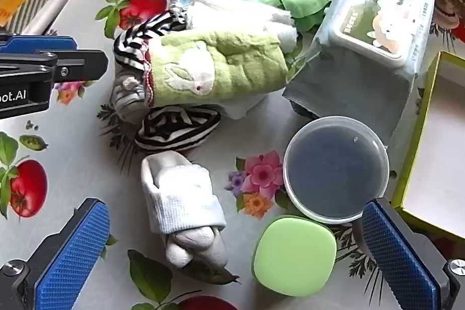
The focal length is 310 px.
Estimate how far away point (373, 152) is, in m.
0.19
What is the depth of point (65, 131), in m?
0.31
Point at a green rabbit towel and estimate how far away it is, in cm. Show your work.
Pixel: (198, 66)
Edge pixels: (145, 69), (284, 62)
Size in pixels = √((284 − 145)² + (69 − 62)²) = 139 px
Real size ≈ 10.6 cm
Depth = focal length × real size ÷ size in pixels = 310 × 10.6 ÷ 139 = 23.6 cm
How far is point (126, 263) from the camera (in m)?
0.24
